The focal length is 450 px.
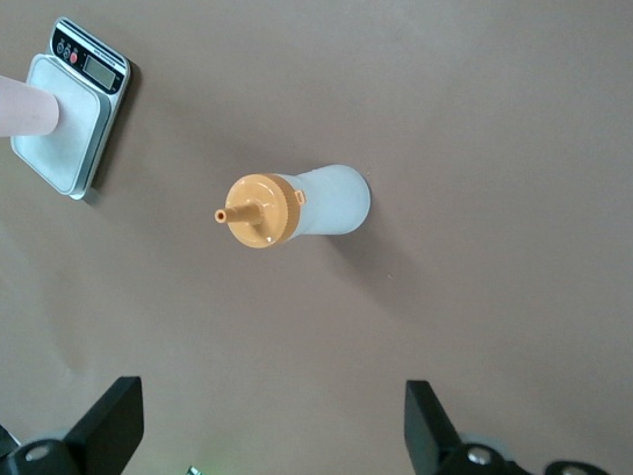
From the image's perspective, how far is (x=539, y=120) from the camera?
377mm

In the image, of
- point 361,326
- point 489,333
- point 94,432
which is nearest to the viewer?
point 94,432

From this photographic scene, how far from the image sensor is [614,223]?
365mm

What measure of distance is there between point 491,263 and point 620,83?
0.573 ft

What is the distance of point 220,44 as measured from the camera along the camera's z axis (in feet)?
1.628

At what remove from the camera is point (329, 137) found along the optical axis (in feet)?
1.500

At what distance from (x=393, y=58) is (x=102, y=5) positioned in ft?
1.302

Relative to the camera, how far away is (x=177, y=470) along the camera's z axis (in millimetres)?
617

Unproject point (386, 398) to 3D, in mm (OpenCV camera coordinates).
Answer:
(72, 167, 470)

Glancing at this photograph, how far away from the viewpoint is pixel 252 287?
0.522 meters

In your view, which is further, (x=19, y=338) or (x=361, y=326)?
(x=19, y=338)

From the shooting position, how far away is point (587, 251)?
1.233 feet

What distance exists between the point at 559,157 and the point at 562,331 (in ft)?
0.490

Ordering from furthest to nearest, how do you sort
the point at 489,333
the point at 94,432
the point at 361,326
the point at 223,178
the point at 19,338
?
the point at 19,338 > the point at 223,178 > the point at 361,326 > the point at 489,333 > the point at 94,432

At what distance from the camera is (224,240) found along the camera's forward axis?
1.738 ft

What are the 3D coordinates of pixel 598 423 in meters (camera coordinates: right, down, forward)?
(0.241, 0.159, 0.390)

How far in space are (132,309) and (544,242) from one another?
1.663 ft

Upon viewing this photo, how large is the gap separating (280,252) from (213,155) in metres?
0.140

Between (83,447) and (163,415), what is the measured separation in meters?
0.556

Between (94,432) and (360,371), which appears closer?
(94,432)

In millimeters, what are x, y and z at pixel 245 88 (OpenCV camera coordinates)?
(-78, -164, 490)

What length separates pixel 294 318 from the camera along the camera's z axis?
0.504 metres

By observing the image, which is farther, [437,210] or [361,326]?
[361,326]
